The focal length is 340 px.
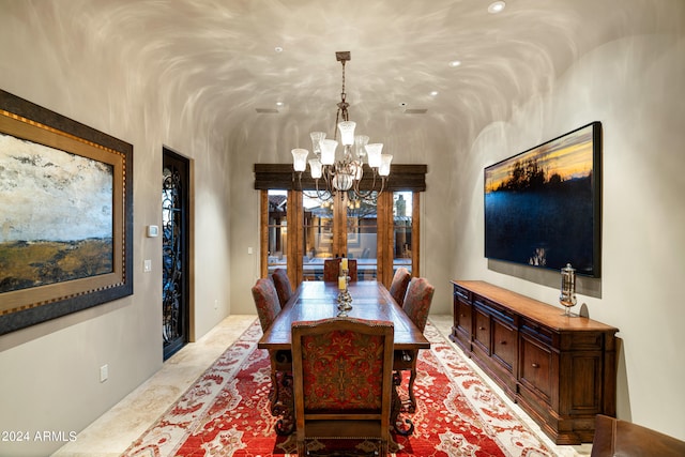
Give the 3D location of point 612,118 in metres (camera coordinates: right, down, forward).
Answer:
(1.86, -0.76, 2.36)

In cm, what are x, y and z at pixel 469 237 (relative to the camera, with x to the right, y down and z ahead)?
(184, 12, 495)

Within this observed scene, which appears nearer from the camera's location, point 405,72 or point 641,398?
point 641,398

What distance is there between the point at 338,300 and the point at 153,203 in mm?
2026

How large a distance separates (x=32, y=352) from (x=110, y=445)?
2.54ft

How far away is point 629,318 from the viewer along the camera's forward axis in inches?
86.5

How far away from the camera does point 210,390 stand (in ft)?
9.78

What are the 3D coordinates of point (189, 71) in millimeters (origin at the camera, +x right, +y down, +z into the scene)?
(-1559, -1608, 3488)

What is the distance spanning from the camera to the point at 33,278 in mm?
2008

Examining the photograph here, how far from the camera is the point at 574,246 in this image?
2.65 meters

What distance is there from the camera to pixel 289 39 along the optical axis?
9.74 ft

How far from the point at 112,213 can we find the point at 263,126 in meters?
3.26

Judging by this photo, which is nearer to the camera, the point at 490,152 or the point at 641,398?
the point at 641,398

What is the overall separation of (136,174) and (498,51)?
345 cm

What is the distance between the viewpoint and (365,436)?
1.72 meters

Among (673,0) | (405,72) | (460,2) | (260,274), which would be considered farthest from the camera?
(260,274)

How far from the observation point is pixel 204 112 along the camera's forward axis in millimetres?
4426

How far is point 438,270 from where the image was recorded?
569 cm

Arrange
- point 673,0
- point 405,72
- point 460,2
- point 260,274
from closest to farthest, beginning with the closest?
point 673,0
point 460,2
point 405,72
point 260,274

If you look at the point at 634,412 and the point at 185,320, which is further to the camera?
the point at 185,320

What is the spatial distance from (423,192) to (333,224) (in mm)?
1591

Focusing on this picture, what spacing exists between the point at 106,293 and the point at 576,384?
3.42m

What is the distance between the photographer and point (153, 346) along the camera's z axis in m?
3.32
